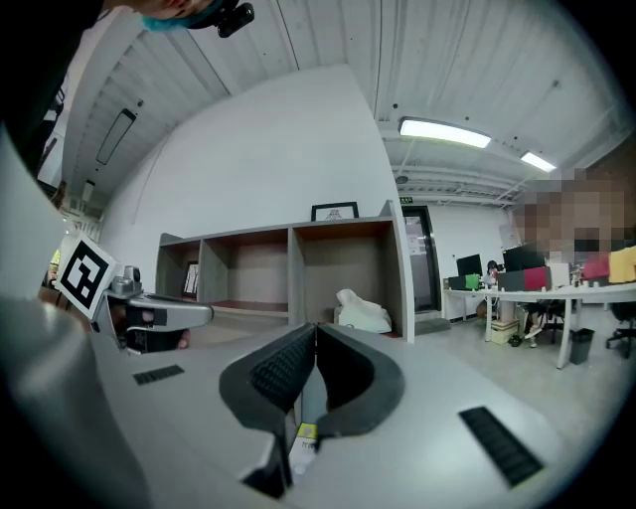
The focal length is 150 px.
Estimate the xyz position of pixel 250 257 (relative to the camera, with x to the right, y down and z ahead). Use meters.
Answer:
(-0.243, 0.022, 0.512)

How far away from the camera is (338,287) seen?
1.448 ft

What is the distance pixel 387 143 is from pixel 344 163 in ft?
5.692

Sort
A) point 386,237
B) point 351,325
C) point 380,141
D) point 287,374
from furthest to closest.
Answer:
point 380,141 > point 386,237 > point 351,325 > point 287,374

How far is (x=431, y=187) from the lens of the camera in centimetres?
252.6

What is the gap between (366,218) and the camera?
1.106 feet

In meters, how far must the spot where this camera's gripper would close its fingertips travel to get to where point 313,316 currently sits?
0.360

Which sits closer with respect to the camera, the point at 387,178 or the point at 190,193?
the point at 387,178

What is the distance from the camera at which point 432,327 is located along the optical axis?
2328mm

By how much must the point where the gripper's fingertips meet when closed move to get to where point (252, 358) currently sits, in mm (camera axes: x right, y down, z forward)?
(-21, -8, -54)

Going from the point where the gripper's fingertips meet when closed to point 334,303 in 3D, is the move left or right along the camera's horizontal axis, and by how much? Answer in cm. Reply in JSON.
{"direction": "right", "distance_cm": 5.4}

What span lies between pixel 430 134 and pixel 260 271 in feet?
6.177

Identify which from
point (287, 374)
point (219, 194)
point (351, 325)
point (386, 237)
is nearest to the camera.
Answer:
point (287, 374)

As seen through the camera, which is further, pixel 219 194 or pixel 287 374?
pixel 219 194

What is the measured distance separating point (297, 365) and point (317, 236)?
37.5 cm

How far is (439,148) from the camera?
1.552 m

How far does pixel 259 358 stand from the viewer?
54 millimetres

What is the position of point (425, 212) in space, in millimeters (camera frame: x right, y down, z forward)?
(2439, -899, 2931)

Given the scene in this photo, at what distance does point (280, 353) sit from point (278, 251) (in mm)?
453

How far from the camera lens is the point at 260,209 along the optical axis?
0.543m

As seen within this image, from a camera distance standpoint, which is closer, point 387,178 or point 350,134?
point 387,178

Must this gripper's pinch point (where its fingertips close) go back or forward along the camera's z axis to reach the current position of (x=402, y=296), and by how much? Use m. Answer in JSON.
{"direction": "forward", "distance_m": 0.186}

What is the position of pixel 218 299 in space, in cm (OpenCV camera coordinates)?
(-34.6, 16.6, 44.8)

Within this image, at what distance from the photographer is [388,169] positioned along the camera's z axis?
492 millimetres

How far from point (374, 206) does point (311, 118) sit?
58.0 cm

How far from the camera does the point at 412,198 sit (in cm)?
265.9

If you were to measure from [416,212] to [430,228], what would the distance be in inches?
18.73
